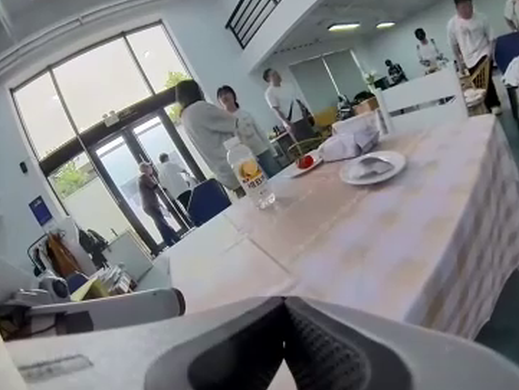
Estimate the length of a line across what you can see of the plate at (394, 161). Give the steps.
Physical size: about 13.3 cm
Edges: (340, 176), (406, 160)
Apparent size = sqrt((406 - 340)^2 + (176 - 160)^2) = 68 px
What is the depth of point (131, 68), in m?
3.341
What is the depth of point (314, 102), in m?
5.036
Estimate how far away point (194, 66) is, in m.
3.752
